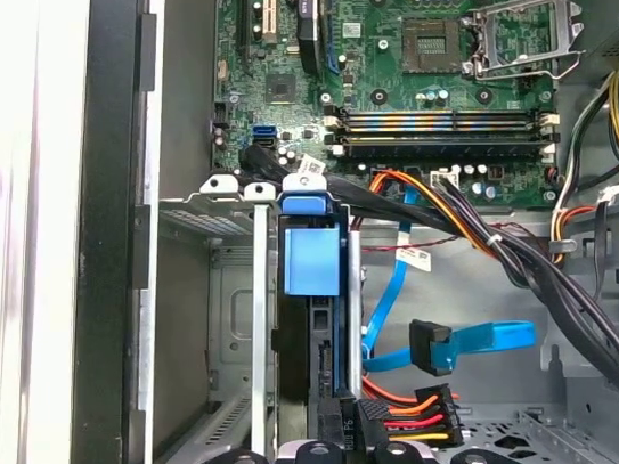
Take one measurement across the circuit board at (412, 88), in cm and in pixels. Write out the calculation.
Physical span ≈ 24.2 cm
Opposite edges: (216, 88), (552, 88)
Span in pixels = 552 - 216 = 336 px
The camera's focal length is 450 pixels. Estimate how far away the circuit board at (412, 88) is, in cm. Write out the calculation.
Distance = focal length · physical span / span in pixels = 450 · 24.2 / 336 = 32.4 cm
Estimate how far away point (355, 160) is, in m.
0.317
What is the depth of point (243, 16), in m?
0.324
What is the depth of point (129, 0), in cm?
17.1
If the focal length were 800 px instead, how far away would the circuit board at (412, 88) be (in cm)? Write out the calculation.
Distance = focal length · physical span / span in pixels = 800 · 24.2 / 336 = 57.6 cm
